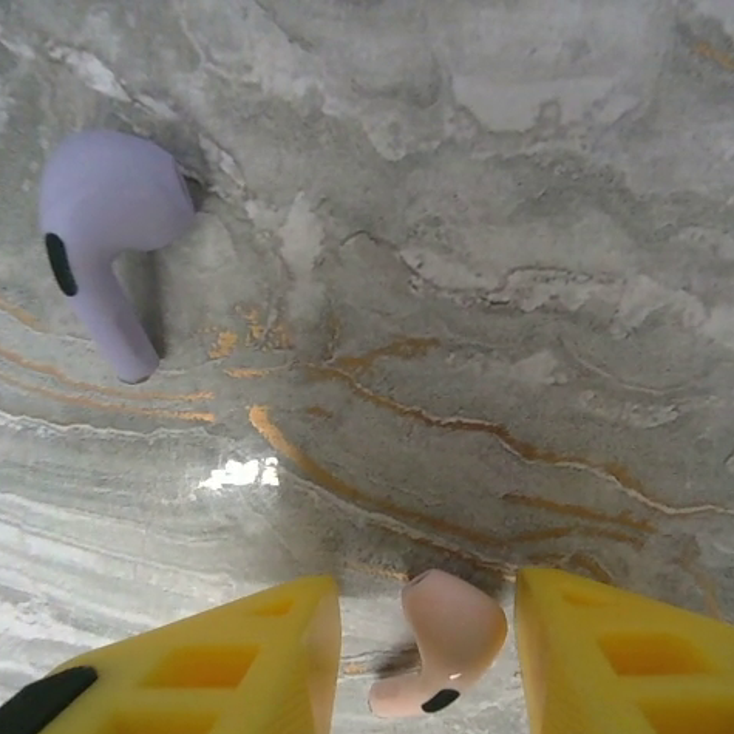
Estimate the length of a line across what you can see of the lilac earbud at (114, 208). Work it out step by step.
Real size ≈ 2.5 cm
Opposite edges: (85, 327), (133, 135)
Size in the image = √((133 - 85)² + (327 - 135)²) = 198 px
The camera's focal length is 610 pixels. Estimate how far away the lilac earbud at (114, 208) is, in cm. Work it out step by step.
Depth = focal length · real size / size in the image = 610 · 2.5 / 198 = 7.7 cm
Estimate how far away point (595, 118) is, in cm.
7.1
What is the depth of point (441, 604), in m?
0.09
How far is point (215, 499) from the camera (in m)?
0.10
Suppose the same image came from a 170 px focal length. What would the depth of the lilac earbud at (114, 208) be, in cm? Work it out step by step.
Depth = focal length · real size / size in the image = 170 · 2.5 / 198 = 2.1 cm
